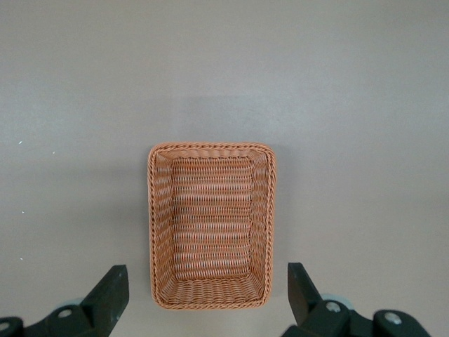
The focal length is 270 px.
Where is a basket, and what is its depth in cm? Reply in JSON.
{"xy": [158, 225], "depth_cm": 53.6}
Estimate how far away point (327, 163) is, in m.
0.585
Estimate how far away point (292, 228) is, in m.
0.600
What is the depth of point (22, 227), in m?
0.582
